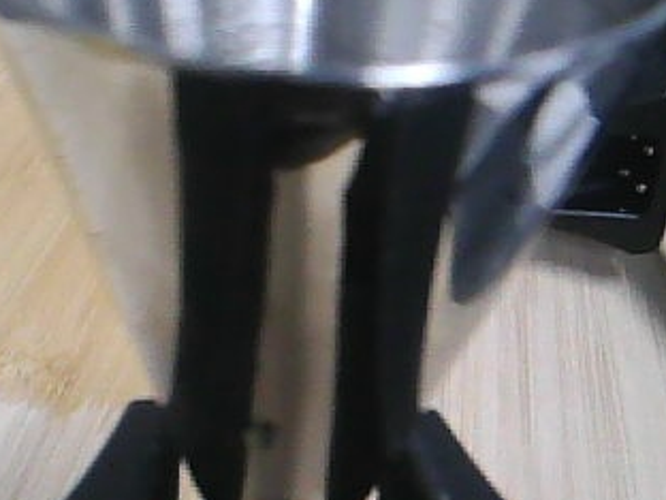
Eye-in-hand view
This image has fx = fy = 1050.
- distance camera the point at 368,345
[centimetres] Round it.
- ~8 cm
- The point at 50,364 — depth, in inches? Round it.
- ~9 in
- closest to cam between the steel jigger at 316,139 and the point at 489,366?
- The steel jigger at 316,139
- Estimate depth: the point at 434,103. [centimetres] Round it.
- ~6 cm
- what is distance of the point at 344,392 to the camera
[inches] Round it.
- ~3 in
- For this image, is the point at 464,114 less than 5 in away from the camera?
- Yes
